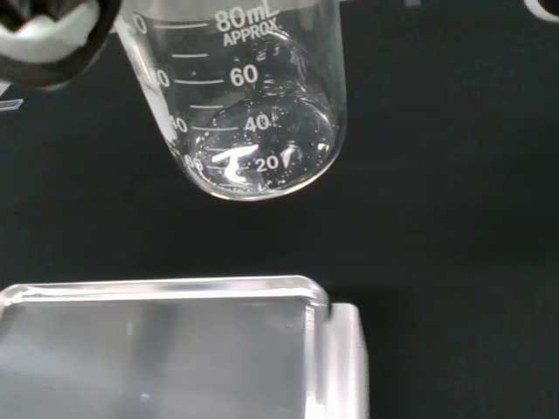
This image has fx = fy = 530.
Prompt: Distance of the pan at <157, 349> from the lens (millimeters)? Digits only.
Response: 259

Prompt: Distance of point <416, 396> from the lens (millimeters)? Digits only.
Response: 294

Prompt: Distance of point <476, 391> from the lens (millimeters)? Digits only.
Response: 291

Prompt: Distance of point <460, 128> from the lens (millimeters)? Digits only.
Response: 450

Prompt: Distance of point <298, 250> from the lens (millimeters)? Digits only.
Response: 385

